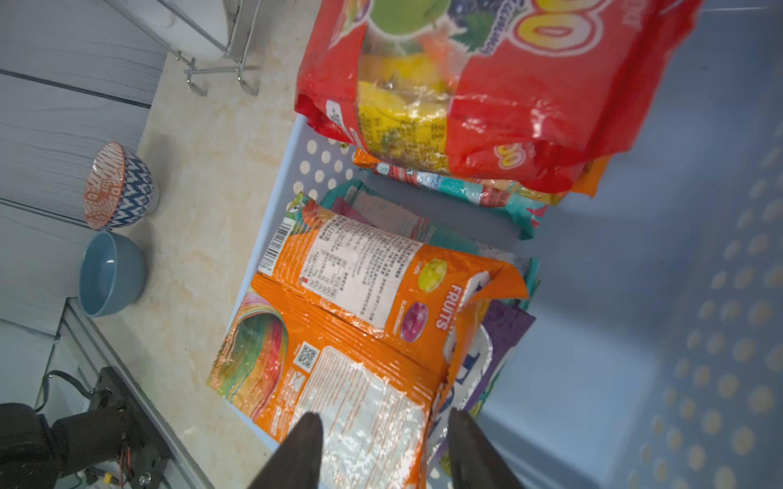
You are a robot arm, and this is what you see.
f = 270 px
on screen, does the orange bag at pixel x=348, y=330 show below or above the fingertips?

above

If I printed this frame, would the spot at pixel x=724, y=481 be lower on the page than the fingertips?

yes

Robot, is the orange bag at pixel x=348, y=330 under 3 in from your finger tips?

yes

